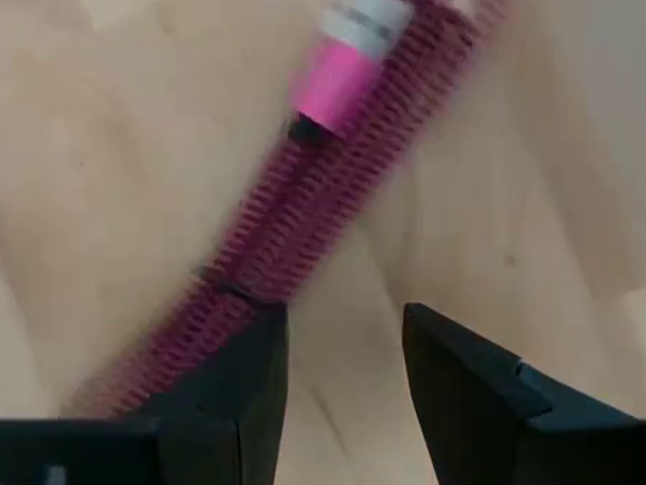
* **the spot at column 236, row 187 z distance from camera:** 11.7 centimetres
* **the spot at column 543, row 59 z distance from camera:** 11.4 centimetres
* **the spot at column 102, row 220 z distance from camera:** 11.8 centimetres
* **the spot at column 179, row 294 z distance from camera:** 11.8 centimetres
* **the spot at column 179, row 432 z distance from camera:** 3.9 centimetres
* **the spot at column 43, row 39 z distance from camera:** 11.8 centimetres
